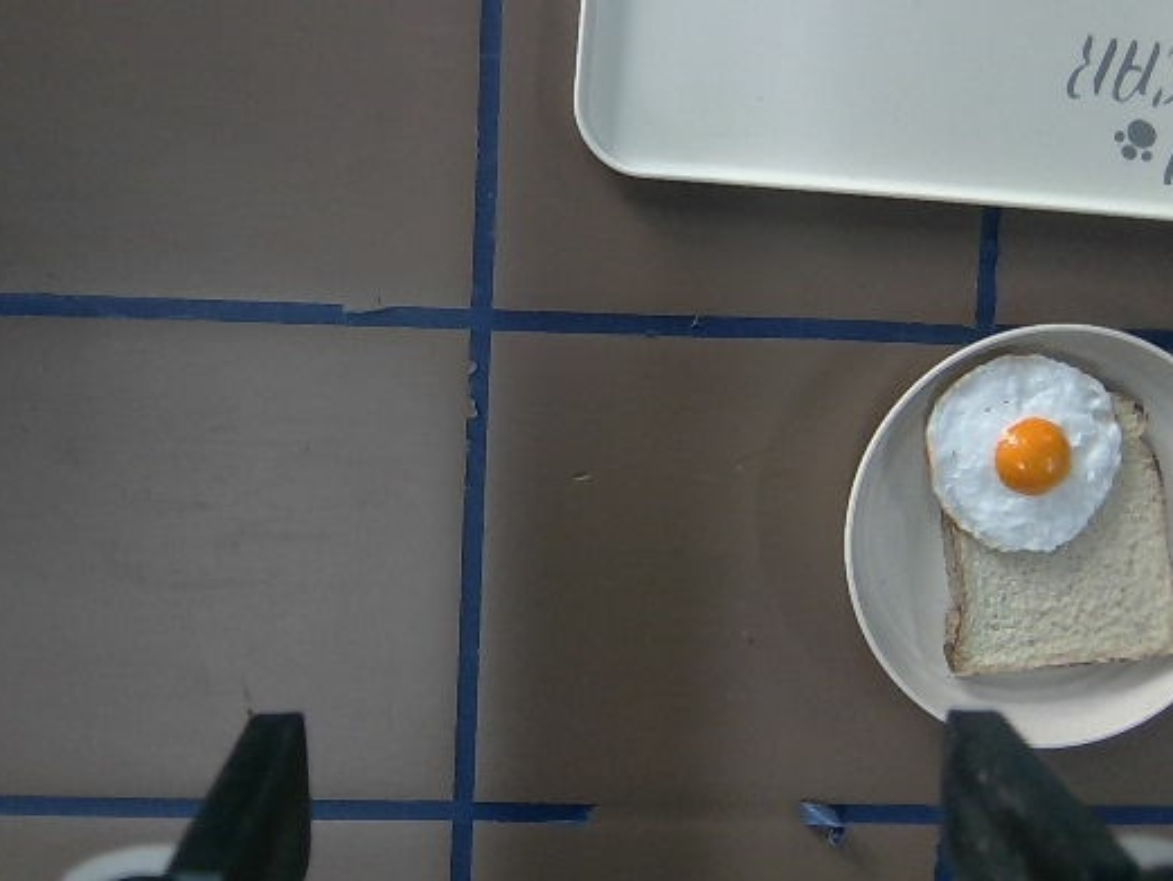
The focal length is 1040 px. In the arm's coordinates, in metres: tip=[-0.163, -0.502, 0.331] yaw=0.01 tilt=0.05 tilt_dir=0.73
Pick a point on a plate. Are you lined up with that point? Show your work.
Plate: at (1077, 704)
Where the gripper would land: (533, 435)
Gap right in the picture ~ 0.260 m
Gap up in the picture ~ -0.133 m
Picture right, in the arm's axes = (cos(yaw), sin(yaw)) = (cos(0.01), sin(0.01)) = (1.000, 0.010)
Picture up, in the arm's axes = (-sin(yaw), cos(yaw)) = (-0.010, 1.000)
Move = gap right * picture right + gap up * picture up = 0.260 * (1.000, 0.010) + (-0.133) * (-0.010, 1.000) = (0.261, -0.130) m
Target = tip + move = (-0.163, -0.502) + (0.261, -0.130) = (0.098, -0.632) m
Length of the move = sqrt(0.261**2 + (-0.130)**2) = 0.292 m
Lined up (within 0.02 m)? 0.292 >= 0.02, so no
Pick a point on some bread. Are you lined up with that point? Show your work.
Bread: at (1081, 602)
Where the gripper would land: (533, 435)
Gap right in the picture ~ 0.259 m
Gap up in the picture ~ -0.082 m
Picture right, in the arm's axes = (cos(yaw), sin(yaw)) = (cos(0.01), sin(0.01)) = (1.000, 0.010)
Picture up, in the arm's axes = (-sin(yaw), cos(yaw)) = (-0.010, 1.000)
Move = gap right * picture right + gap up * picture up = 0.259 * (1.000, 0.010) + (-0.082) * (-0.010, 1.000) = (0.260, -0.079) m
Target = tip + move = (-0.163, -0.502) + (0.260, -0.079) = (0.097, -0.581) m
Length of the move = sqrt(0.260**2 + (-0.079)**2) = 0.272 m
Lined up (within 0.02 m)? 0.272 >= 0.02, so no
